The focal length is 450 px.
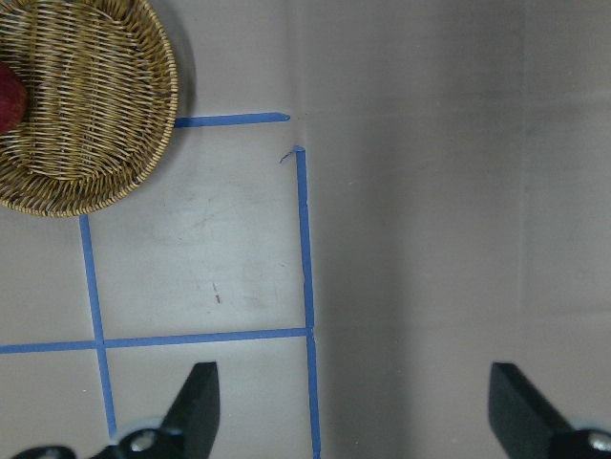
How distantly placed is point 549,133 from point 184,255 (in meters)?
0.406

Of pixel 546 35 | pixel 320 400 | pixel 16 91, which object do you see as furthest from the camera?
pixel 320 400

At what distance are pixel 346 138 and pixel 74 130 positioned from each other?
0.903ft

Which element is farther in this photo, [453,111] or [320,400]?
[320,400]

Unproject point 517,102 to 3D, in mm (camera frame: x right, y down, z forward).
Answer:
(210, -130, 458)

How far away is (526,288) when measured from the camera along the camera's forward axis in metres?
0.494

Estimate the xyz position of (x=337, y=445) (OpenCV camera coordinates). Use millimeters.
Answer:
(28, 254, 523)

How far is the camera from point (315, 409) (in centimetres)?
51.5

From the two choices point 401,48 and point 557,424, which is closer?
point 557,424

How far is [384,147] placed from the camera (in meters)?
0.464

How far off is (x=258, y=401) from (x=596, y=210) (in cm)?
43.0

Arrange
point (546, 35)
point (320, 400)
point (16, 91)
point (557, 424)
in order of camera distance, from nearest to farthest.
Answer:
point (557, 424)
point (16, 91)
point (546, 35)
point (320, 400)

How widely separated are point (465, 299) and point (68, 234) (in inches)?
17.16

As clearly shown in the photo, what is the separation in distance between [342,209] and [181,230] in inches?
6.79

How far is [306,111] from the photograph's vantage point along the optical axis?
45.6 centimetres

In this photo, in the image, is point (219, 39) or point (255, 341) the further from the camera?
point (255, 341)

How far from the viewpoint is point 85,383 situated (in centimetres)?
50.4

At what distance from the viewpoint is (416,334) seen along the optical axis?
0.501 m

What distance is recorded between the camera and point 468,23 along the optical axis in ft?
1.454

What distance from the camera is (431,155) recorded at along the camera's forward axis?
1.530ft

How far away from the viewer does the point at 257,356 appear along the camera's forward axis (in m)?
0.502

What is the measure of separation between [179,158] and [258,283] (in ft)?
0.512

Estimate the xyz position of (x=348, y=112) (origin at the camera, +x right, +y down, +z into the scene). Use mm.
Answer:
(36, -120, 457)
